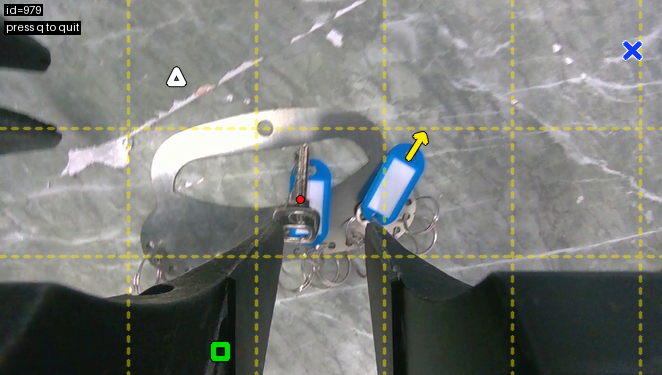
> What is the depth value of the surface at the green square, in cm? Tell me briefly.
Approximately 6.8cm.
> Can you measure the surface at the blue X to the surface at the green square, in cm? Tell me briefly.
Best guess: 25.0cm.
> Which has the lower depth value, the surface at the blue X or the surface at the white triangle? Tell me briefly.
That would be the surface at the white triangle.
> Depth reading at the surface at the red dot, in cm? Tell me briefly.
Roughly 18.0cm from the viewpoint.
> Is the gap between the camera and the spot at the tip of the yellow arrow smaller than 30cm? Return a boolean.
True
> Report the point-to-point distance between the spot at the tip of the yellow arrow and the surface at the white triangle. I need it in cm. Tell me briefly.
13.0cm or so.
